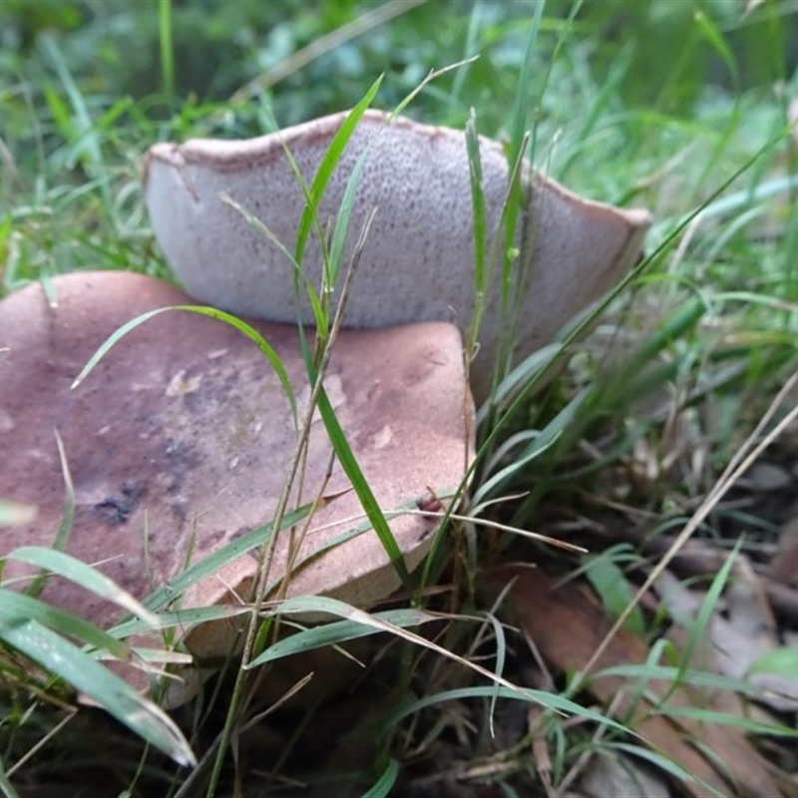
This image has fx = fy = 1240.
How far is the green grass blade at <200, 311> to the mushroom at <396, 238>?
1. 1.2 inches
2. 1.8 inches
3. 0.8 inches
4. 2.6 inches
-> 4
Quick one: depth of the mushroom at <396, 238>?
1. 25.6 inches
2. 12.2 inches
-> 2
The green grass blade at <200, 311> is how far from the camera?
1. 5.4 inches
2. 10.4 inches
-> 2
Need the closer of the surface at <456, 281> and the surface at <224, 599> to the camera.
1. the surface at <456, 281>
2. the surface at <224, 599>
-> 2
